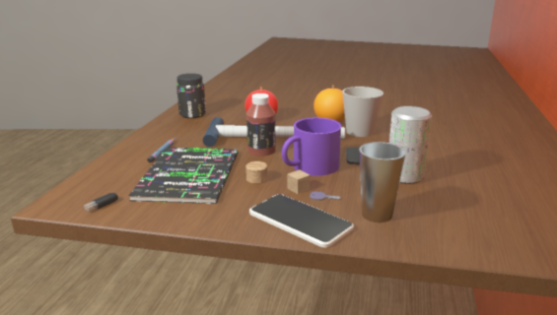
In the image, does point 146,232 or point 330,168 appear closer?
point 146,232

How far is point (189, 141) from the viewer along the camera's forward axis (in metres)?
1.03

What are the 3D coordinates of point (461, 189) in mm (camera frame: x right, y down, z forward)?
(311, 55, 820)

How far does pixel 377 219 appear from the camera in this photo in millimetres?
721

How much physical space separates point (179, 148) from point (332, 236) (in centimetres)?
41.7

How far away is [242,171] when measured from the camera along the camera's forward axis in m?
0.89

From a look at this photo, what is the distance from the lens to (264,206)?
75.8cm

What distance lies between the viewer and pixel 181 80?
44.40 inches

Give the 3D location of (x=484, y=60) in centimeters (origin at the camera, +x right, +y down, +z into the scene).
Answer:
(75.4, -35.6, 176.6)

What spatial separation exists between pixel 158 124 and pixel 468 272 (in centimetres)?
75.5

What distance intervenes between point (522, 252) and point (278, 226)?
1.106 ft

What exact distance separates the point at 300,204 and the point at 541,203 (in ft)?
1.29

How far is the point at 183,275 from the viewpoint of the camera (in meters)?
1.99

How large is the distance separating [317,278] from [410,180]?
1.20 metres

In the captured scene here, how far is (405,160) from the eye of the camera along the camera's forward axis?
82.2 centimetres

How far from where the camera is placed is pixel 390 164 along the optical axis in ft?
2.22

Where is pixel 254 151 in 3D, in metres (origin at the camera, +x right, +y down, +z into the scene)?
(-0.045, -0.012, 0.957)

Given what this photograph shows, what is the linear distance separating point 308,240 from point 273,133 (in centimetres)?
32.2

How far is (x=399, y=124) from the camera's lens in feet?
2.64
